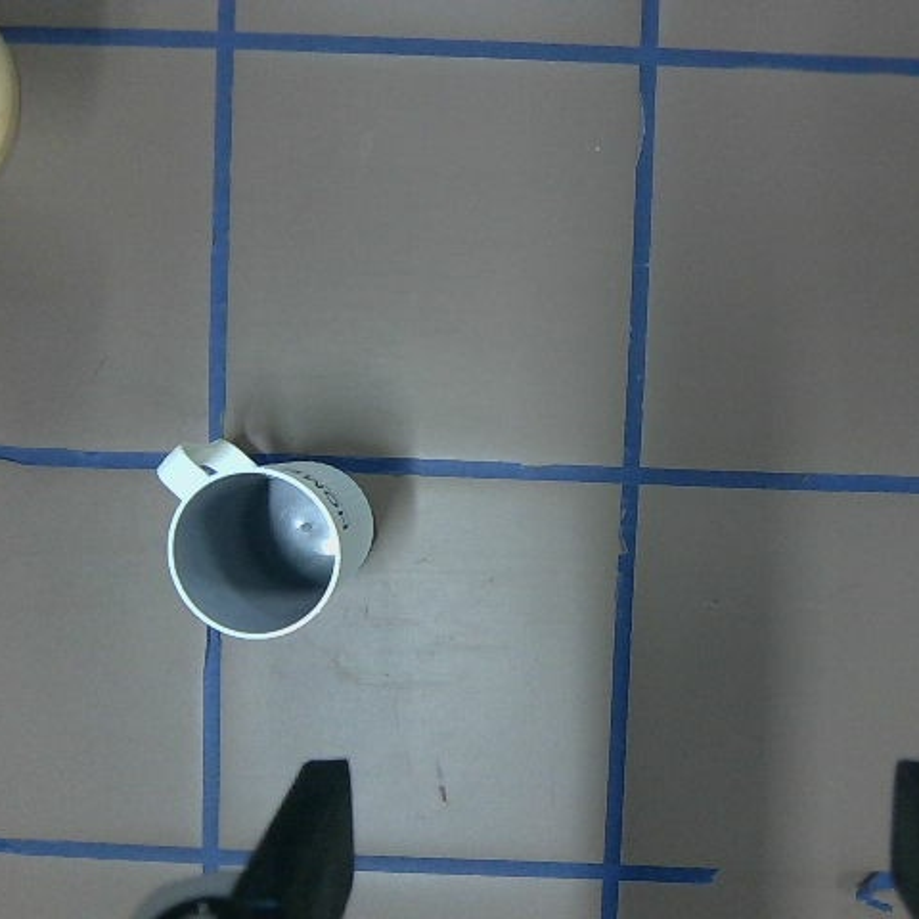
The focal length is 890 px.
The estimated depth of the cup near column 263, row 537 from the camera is 52.6 cm.
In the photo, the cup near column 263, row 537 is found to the left of the gripper.
